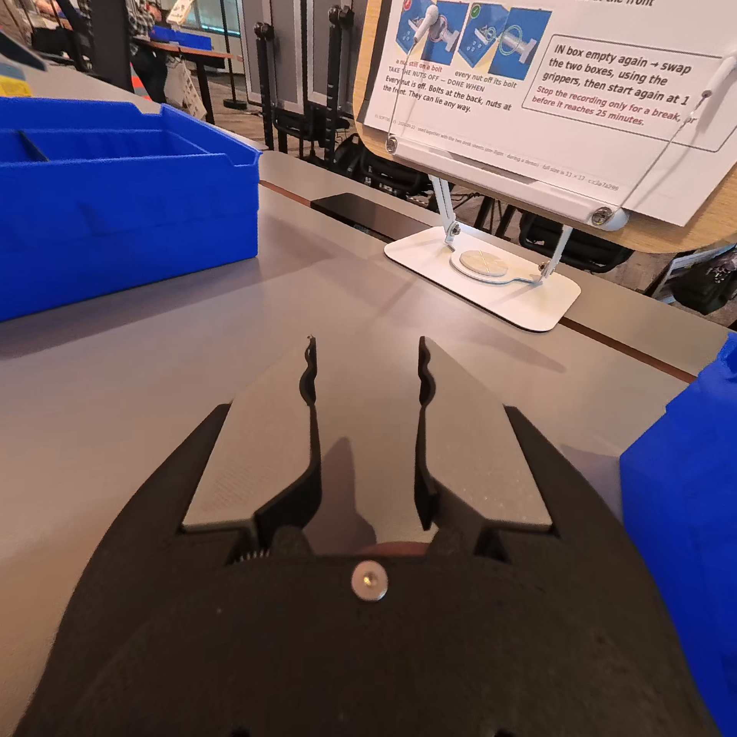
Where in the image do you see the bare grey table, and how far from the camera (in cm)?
(139, 398), 20.4 cm

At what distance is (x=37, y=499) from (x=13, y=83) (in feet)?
2.706

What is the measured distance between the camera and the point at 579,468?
0.212m

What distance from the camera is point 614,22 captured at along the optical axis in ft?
0.636

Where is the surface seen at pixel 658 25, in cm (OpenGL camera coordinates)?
(17.3, 20.5, -18.4)

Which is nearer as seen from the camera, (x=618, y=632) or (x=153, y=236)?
(x=618, y=632)

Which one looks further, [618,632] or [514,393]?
[514,393]

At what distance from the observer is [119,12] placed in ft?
4.657

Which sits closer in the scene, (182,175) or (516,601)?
(516,601)

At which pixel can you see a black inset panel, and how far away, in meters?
[359, 211], 0.496 meters

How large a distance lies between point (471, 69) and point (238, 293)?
0.270m

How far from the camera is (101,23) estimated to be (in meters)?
1.512

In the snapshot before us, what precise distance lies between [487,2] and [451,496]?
0.343 m

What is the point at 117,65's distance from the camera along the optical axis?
59.56 inches

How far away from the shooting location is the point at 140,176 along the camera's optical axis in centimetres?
23.0

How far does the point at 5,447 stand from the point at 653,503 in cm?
35.5

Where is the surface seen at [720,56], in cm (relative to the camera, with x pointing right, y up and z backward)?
(20.0, 17.7, -17.6)

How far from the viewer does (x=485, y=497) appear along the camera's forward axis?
0.219 ft

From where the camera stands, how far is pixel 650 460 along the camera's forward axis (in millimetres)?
185
